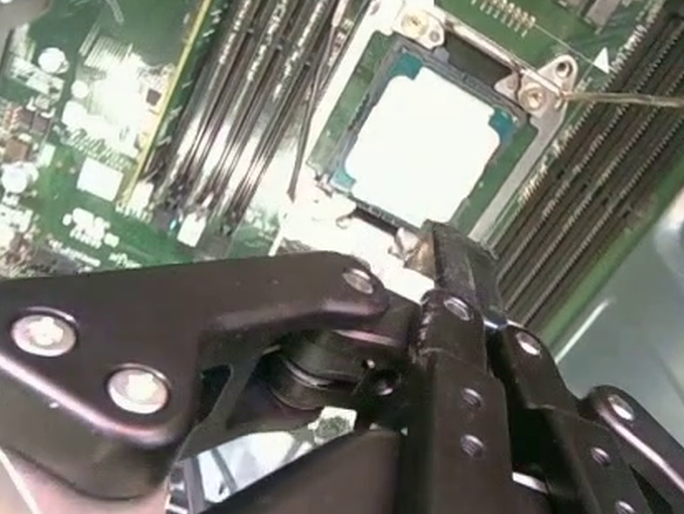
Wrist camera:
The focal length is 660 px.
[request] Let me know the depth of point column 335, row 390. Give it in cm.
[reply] 11.0 centimeters
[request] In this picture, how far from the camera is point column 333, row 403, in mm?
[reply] 111 millimeters
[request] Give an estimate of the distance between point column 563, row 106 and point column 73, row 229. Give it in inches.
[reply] 7.4 inches
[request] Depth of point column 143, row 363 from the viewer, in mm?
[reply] 75 millimeters
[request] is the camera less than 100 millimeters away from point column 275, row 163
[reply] No
